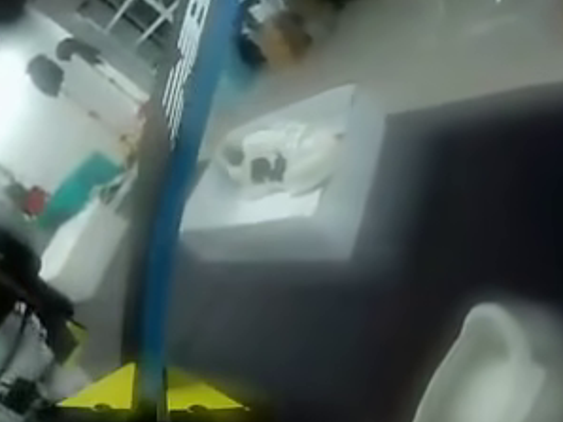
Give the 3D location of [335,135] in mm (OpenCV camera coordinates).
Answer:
(84, -111, 592)

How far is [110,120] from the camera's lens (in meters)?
4.464

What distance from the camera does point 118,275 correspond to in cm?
109.5

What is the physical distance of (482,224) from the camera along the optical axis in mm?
450

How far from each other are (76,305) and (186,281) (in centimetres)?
60.5

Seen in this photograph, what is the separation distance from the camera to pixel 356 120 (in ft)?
2.018

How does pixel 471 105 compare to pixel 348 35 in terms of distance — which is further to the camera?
pixel 348 35

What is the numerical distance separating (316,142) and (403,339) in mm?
375

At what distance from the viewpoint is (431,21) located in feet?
7.467

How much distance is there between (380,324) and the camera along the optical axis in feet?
1.529

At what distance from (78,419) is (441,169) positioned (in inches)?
22.09

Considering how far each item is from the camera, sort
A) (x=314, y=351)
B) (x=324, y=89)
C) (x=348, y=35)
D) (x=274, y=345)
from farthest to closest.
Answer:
(x=348, y=35), (x=324, y=89), (x=274, y=345), (x=314, y=351)

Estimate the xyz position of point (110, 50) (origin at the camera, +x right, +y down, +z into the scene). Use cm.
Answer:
(-206.5, -209.4, 446.1)

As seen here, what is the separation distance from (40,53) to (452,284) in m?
5.031

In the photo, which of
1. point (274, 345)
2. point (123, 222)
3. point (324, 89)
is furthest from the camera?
point (324, 89)

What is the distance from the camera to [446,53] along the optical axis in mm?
2010

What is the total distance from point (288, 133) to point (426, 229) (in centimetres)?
33.5

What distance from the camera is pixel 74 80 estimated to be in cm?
417.4

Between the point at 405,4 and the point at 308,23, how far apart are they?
0.981 m

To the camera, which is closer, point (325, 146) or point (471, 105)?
point (471, 105)

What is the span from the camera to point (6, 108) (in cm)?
364.7

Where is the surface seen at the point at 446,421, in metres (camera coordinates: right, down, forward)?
(0.158, 0.173, 0.294)

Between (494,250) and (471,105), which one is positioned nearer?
(494,250)
